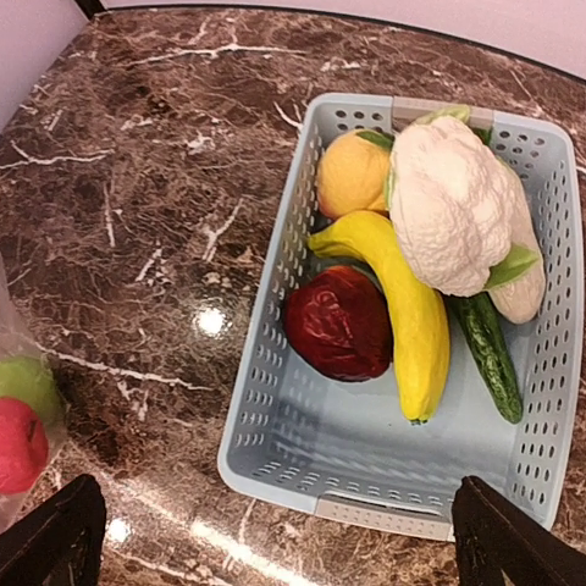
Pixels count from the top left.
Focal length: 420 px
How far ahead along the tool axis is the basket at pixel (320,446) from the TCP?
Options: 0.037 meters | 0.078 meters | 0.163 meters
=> 0.163 meters
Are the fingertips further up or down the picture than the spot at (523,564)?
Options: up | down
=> up
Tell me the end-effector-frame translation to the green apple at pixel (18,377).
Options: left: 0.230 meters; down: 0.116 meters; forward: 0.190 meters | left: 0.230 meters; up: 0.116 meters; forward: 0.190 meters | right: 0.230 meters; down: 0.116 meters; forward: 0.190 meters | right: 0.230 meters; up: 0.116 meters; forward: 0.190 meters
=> left: 0.230 meters; down: 0.116 meters; forward: 0.190 meters
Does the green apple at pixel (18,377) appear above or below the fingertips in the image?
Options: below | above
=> above
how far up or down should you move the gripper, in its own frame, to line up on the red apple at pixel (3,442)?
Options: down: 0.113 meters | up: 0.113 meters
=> down: 0.113 meters
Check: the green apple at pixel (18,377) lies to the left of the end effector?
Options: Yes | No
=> Yes
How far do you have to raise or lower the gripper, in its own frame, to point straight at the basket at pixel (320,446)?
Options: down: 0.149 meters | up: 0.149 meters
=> down: 0.149 meters
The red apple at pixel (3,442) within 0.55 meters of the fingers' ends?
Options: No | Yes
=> Yes
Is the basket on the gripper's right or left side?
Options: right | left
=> right
